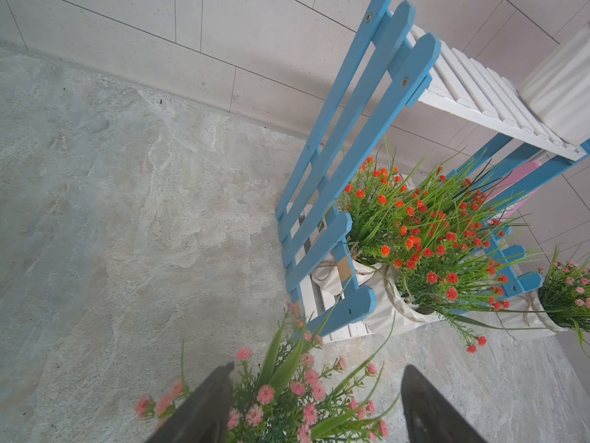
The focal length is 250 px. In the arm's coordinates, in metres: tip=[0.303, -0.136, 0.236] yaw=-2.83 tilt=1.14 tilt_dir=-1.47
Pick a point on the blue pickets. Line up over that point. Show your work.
Blue pickets: pixel (417, 58)
Where the gripper would land: (266, 387)
Error right in the picture ≈ 0.041 m
Error up in the picture ≈ 0.158 m
Picture right, in the arm's axes = (cos(yaw), sin(yaw)) = (cos(-2.83), sin(-2.83)) = (-0.952, -0.307)
Picture up, in the arm's axes = (-sin(yaw), cos(yaw)) = (0.307, -0.952)
Move = error right * picture right + error up * picture up = 0.041 * (-0.952, -0.307) + 0.158 * (0.307, -0.952) = (0.009, -0.163) m
Goal = tip + move = (0.303, -0.136) + (0.009, -0.163) = (0.312, -0.299) m
Distance to move = sqrt(0.009^2 + (-0.163)^2) = 0.163 m
Lined up before the move (within 0.02 m)? 0.163 >= 0.02, so no
